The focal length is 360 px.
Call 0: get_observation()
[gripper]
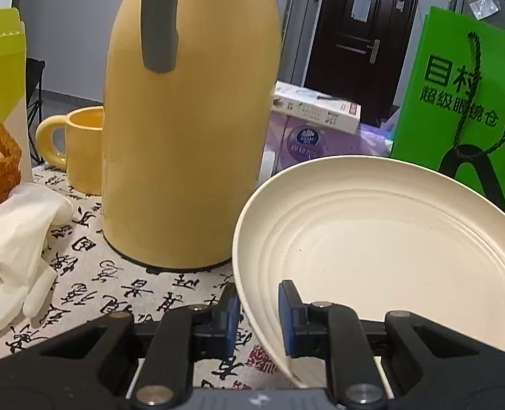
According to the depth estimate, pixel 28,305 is 20 cm from the camera.
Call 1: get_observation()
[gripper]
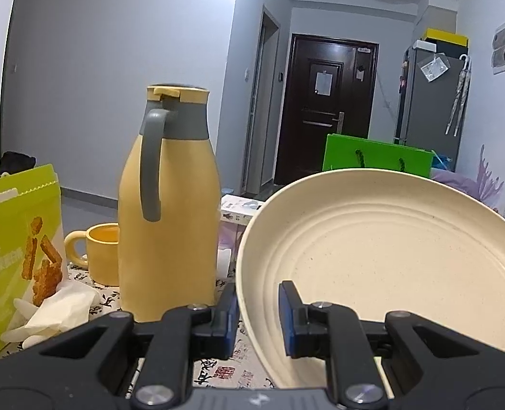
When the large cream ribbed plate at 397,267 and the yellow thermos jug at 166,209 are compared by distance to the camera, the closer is the large cream ribbed plate.
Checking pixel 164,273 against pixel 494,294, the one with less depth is pixel 494,294.
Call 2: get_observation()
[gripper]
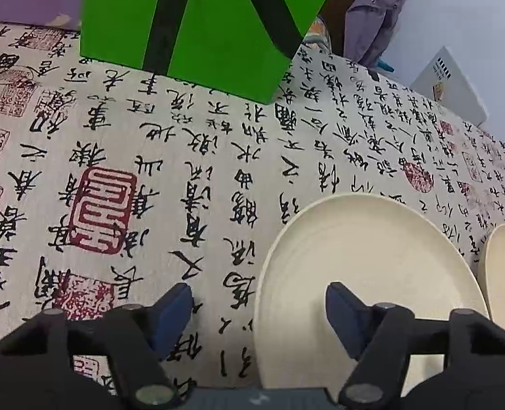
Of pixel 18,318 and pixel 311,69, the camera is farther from pixel 311,69.
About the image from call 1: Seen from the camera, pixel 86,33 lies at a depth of 296 cm.
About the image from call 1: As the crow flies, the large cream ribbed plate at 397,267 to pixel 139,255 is 33 cm.
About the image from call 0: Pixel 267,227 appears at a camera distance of 20 cm.
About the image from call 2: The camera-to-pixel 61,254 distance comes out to 18 cm.
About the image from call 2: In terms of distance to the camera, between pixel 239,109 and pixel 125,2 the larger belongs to pixel 239,109.
